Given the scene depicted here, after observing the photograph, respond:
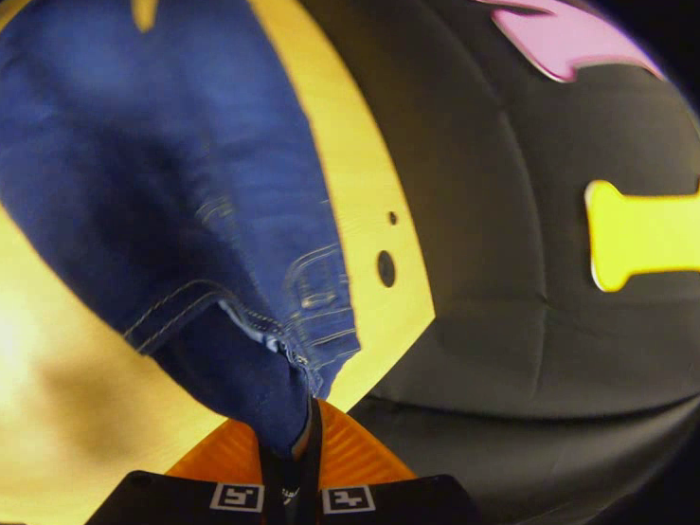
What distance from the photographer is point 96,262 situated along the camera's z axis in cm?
12.9

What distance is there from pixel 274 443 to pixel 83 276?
0.15 meters

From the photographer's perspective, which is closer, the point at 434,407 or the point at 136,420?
the point at 136,420

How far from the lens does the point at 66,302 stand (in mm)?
115

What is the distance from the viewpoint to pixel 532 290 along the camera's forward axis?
37.0 cm

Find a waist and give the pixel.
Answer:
(267, 348)

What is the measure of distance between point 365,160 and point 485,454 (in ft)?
1.98

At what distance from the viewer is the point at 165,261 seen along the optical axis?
16.0 centimetres

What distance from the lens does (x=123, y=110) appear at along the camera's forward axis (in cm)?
14.7

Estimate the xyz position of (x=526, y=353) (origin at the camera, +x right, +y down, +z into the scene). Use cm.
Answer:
(28.2, 14.8, 39.5)

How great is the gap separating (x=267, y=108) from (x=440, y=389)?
1.909ft

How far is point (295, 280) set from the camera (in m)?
0.27

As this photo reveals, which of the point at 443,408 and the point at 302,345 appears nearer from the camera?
the point at 302,345

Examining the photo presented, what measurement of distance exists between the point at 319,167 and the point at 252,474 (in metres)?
0.33

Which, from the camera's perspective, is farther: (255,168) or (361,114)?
(361,114)

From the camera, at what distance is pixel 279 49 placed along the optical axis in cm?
32.6

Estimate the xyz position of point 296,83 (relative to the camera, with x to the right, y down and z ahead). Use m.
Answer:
(-0.056, -0.270, 0.334)

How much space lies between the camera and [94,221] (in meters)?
0.13
